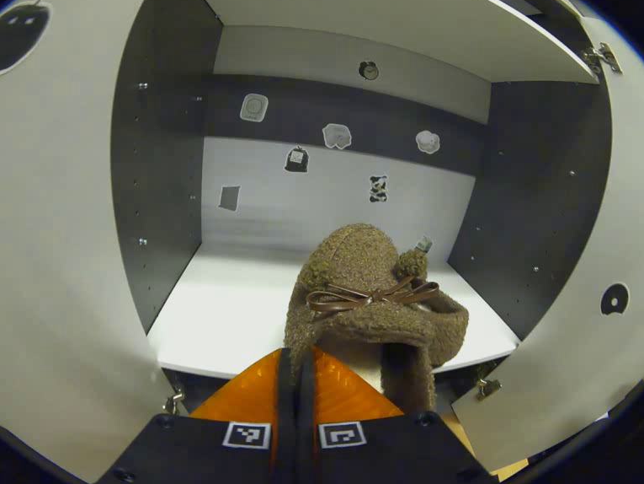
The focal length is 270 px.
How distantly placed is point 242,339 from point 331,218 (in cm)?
27.7

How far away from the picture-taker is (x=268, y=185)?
42.3 cm

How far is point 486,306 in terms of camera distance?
0.404 metres

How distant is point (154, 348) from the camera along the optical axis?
0.761ft

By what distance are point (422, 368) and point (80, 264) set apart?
206 millimetres

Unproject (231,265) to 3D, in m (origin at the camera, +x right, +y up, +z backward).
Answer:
(-0.151, -0.045, -0.428)

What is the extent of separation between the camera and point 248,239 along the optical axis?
46.7 cm

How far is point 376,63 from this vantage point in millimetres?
344

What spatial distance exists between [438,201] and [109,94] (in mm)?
522

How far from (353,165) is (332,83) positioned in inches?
6.24

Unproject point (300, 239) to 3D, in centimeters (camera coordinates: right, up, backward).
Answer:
(-3.9, 0.6, -48.1)

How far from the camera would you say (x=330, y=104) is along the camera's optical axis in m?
0.371

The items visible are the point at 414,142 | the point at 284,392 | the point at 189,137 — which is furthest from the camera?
the point at 414,142

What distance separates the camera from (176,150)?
266mm

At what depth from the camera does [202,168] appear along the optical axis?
391mm

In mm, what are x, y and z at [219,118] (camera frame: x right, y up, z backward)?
(-157, 219, -356)

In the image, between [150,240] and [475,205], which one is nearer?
[150,240]

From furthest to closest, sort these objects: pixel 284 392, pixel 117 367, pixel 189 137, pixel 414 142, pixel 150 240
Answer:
1. pixel 414 142
2. pixel 189 137
3. pixel 150 240
4. pixel 117 367
5. pixel 284 392

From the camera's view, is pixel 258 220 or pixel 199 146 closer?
pixel 199 146

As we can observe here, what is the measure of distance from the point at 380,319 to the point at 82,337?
0.180 meters

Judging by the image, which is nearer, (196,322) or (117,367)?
(117,367)

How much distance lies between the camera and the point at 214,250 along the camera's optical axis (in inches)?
17.84

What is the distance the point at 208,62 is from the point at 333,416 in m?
0.449
